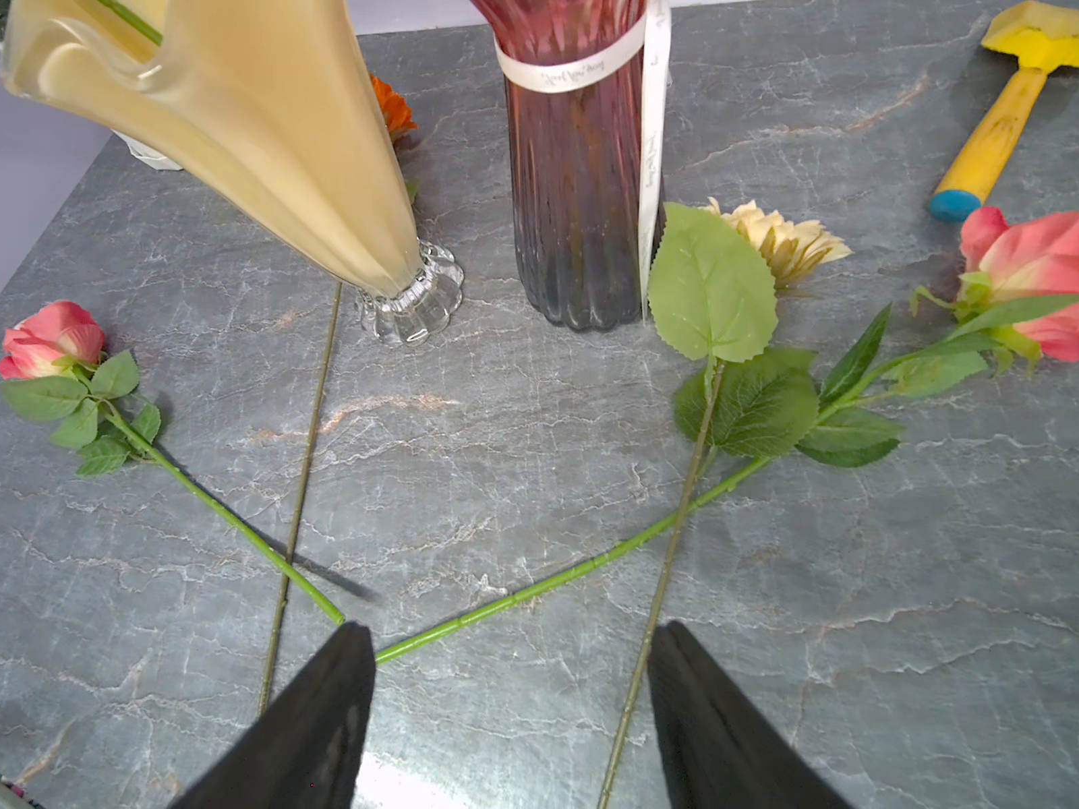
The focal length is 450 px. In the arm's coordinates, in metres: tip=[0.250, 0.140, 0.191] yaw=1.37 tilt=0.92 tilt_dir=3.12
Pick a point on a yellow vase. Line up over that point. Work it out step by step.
Yellow vase: pixel (249, 96)
Going straight down, the gripper lands at: (579, 634)
Offset right in the image ≈ -0.099 m
Offset up in the image ≈ 0.175 m
Image right, in the arm's axes = (cos(yaw), sin(yaw)) = (cos(1.37), sin(1.37)) = (0.199, 0.980)
Image up, in the arm's axes = (-sin(yaw), cos(yaw)) = (-0.980, 0.199)
Move = offset right × image right + offset up × image up = -0.099 × (0.199, 0.980) + 0.175 × (-0.980, 0.199) = (-0.191, -0.062) m
Target = tip + move = (0.250, 0.140) + (-0.191, -0.062) = (0.059, 0.078) m
Distance to move = √((-0.191)² + (-0.062)²) = 0.201 m
Lined up to begin with (within 0.02 m)? 0.201 ≥ 0.02, so no
